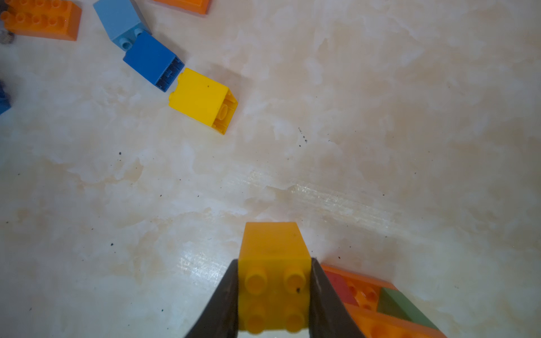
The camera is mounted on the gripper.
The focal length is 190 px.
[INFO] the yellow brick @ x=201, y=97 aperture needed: 0.03 m
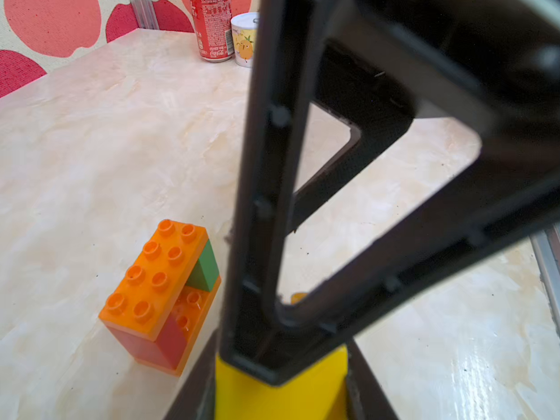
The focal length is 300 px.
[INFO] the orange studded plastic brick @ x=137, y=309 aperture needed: 0.03 m
